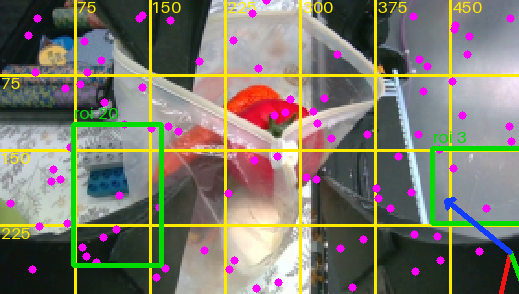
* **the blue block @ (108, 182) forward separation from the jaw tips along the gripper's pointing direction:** 11 cm
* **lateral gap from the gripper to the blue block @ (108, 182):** left: 21 cm
